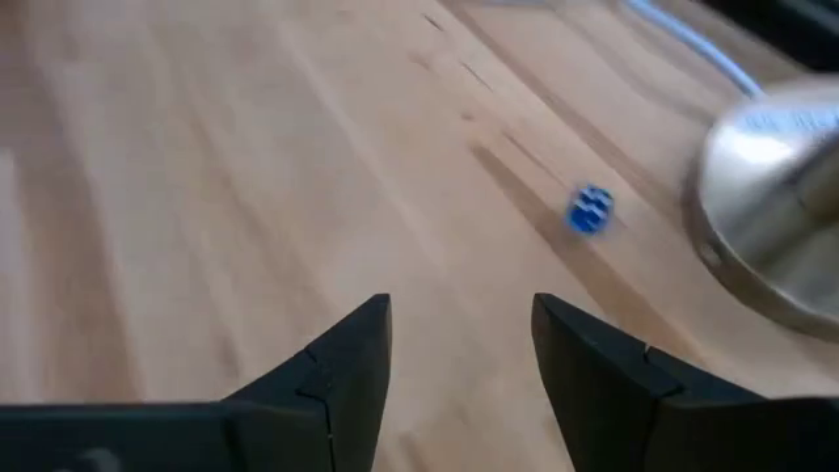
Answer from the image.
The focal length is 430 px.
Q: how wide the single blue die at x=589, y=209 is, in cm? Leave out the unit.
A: 1.7
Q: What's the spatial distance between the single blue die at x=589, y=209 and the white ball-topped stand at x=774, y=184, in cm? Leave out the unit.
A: 6.7
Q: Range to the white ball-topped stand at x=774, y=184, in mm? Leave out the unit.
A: 159
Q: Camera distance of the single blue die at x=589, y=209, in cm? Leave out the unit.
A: 17.7
